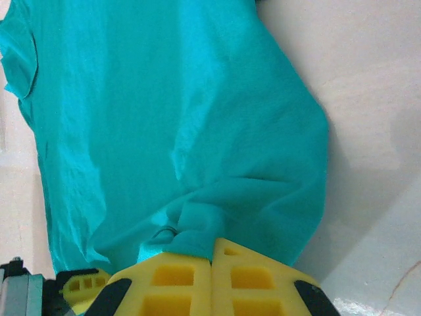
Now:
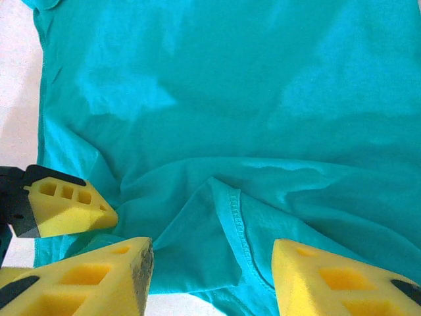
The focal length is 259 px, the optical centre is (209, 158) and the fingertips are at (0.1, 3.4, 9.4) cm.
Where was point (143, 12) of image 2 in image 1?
[81, 81]
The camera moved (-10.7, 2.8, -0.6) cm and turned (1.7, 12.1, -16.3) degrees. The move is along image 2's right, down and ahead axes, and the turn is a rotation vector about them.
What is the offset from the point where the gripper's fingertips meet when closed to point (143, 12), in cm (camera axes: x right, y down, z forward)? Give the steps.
Same point in image 1: (81, 81)
Lens distortion: small
Corrected for the turn = (81, 81) rotated by (-1.7, -12.1, 16.3) degrees = (37, 35)
Disparity in x = 37 - 143 = -106 px
Pixels from centre = 37 - 209 = -172 px
Depth = (focal length * move right - pixels from centre * move ahead) / disparity = (259 * (-10.7) - (-172) * (-0.6)) / (-106) = (-2771.3 - 103.2) / (-106) = -2874.5 / (-106) = 27.1 cm
Right of the camera ≈ -7.0 cm
Down from the camera ≈ -15.4 cm
From the fingertips = (right, down, depth) - fingertips = (-7.0, -15.4, 27.1) - (0.1, 3.4, 9.4) = (-7.1, -18.8, 17.7) cm
Between the fingers? no
